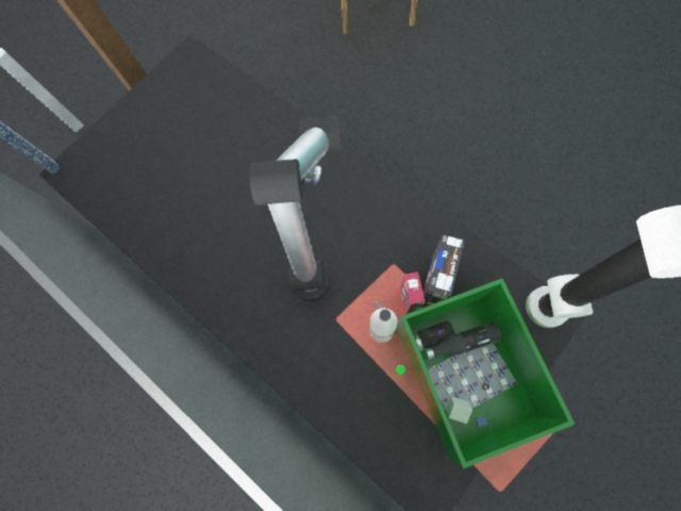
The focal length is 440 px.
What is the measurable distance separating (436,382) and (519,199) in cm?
122.2

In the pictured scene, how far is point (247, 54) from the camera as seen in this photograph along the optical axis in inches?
100.00

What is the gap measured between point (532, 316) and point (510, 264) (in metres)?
0.18

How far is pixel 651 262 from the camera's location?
0.78 metres

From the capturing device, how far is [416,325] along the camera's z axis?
4.616 ft

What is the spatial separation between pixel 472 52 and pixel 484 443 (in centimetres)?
208.2

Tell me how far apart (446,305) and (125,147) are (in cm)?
131.3

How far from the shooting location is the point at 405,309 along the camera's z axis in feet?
4.58

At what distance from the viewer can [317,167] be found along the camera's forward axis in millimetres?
1394

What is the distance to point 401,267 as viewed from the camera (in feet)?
4.82

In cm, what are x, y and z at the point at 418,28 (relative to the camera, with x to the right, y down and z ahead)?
(44.7, -129.8, 252.3)

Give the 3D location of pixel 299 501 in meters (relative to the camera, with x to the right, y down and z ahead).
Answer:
(-0.081, 0.486, 0.872)

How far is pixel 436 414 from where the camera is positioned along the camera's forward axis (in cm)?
120.5

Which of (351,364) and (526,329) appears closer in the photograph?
(526,329)

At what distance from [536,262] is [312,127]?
1450mm

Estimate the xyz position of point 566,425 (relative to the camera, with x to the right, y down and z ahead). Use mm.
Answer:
(562, 422, 1098)

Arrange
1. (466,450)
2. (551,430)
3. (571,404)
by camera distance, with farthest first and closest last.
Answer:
(571,404), (466,450), (551,430)

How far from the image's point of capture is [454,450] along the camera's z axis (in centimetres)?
111.7

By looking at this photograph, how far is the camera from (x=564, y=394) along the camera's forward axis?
1.91 m

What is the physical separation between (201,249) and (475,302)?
936 mm

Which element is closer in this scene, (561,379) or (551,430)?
(551,430)

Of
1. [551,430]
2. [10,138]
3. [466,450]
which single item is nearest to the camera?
[551,430]

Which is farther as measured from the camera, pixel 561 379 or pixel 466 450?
pixel 561 379
